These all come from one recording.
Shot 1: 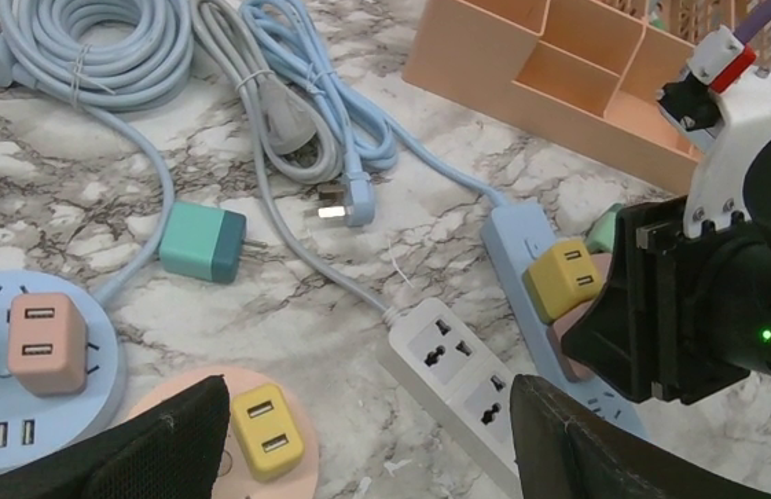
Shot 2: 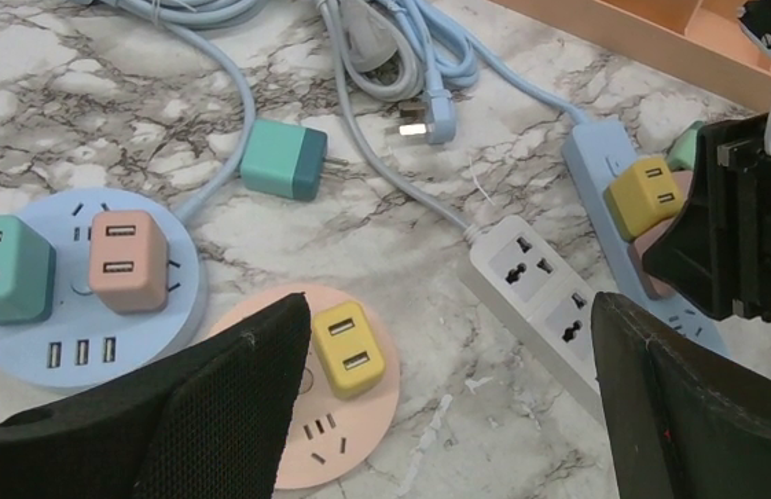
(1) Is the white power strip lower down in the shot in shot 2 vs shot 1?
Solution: No.
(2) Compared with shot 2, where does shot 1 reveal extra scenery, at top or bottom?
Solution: Top.
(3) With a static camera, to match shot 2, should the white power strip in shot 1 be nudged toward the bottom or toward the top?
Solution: Toward the top.
